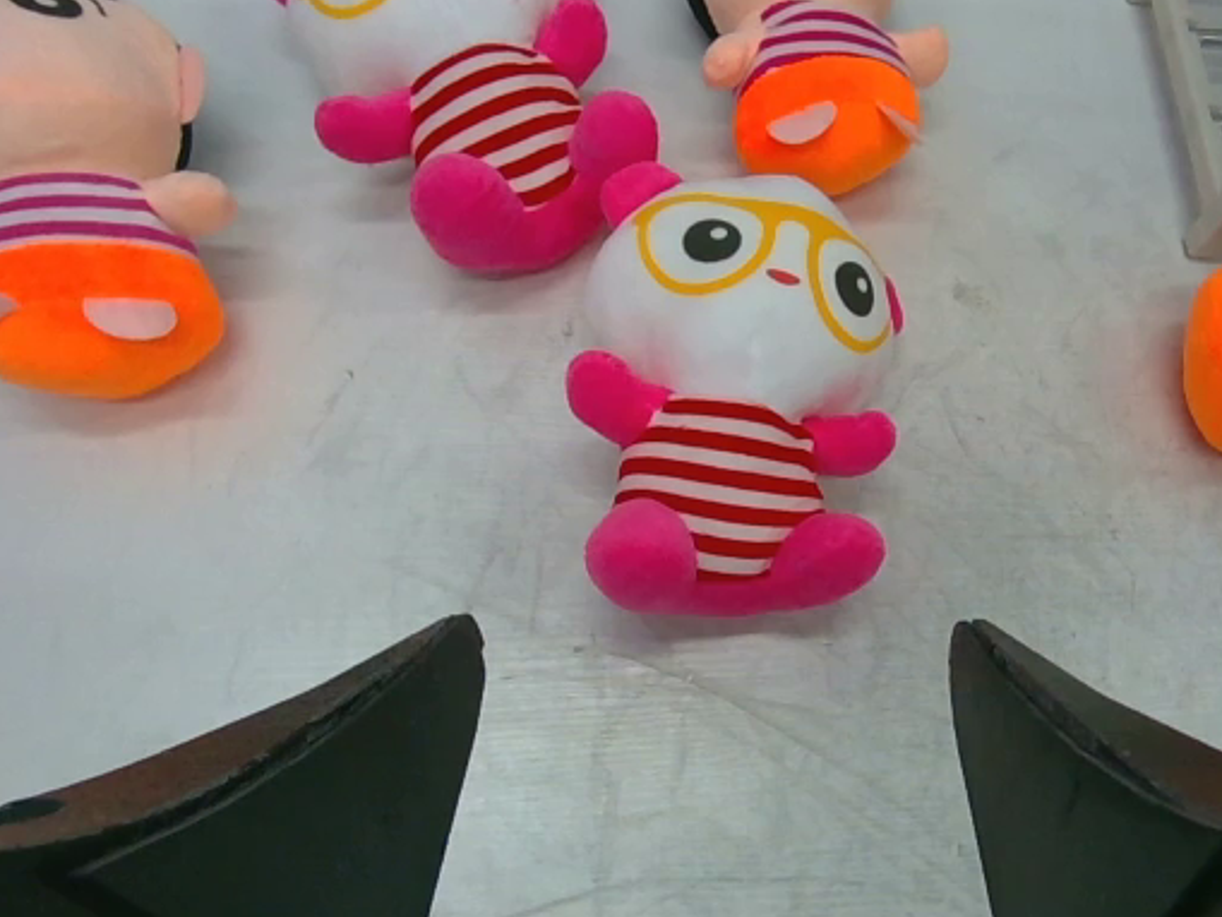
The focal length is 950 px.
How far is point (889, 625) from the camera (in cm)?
40.3
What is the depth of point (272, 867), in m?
0.084
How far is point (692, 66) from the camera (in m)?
0.481
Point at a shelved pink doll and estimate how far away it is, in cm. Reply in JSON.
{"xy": [454, 51], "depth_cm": 38.8}
